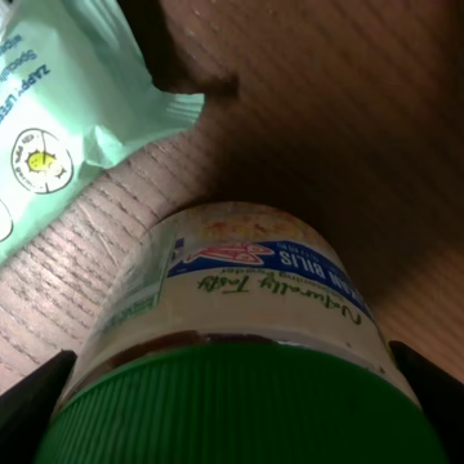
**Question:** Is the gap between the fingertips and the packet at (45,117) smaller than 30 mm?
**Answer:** no

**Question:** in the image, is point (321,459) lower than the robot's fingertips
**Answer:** yes

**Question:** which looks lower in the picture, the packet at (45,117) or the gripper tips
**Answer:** the gripper tips

